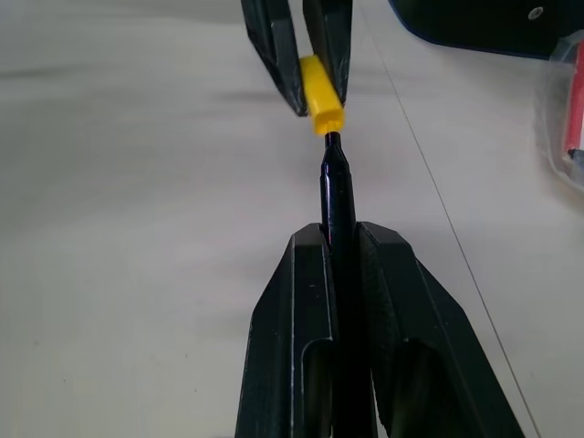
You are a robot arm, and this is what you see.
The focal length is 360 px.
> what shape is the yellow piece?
it's a short, stubby block, a bit longer than it is wide.
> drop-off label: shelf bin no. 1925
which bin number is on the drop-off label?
the label says bin no. 1925.
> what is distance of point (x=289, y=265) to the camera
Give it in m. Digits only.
0.074
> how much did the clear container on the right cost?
can't tell from the photo
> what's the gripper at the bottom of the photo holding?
a dark pen or marker
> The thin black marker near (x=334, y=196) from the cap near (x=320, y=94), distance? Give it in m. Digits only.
0.042
